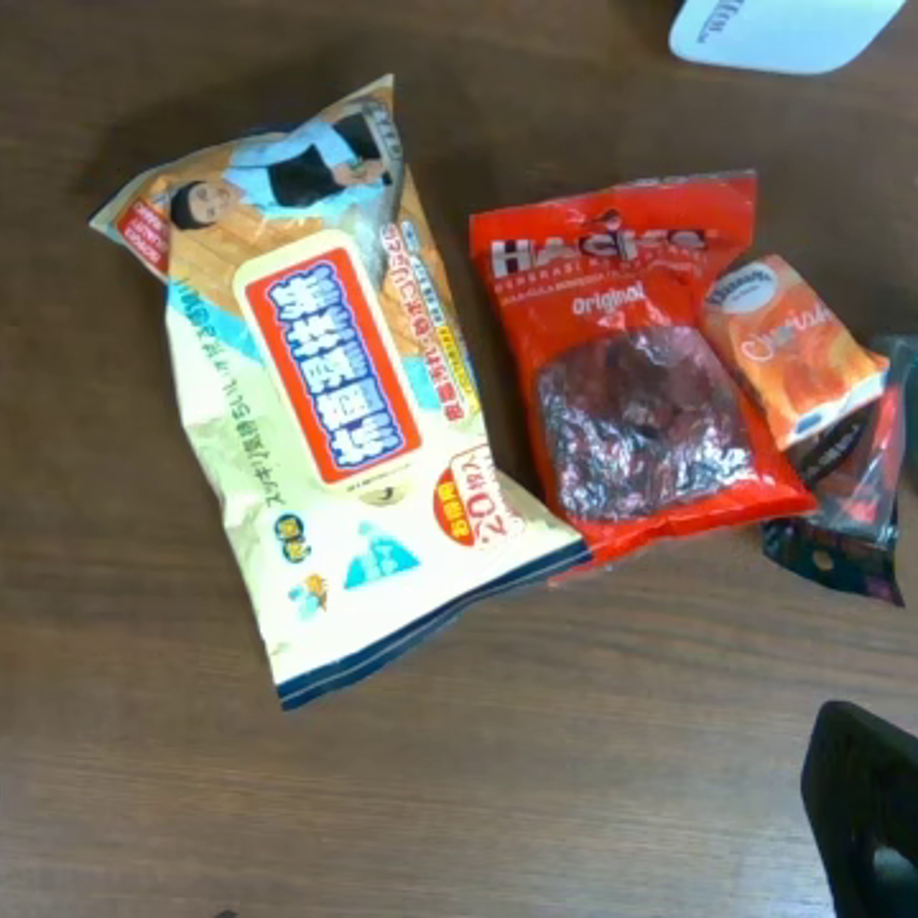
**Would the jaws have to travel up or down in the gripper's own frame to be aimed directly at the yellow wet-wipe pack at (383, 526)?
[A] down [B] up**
[A] down

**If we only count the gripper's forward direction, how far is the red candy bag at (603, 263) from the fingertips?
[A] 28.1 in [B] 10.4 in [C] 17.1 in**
[B] 10.4 in

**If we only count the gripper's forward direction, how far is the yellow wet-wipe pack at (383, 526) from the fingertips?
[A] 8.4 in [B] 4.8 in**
[A] 8.4 in

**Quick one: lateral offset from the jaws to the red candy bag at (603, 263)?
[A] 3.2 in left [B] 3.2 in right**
[B] 3.2 in right

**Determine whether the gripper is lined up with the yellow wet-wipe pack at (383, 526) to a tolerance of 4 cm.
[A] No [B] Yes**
[A] No

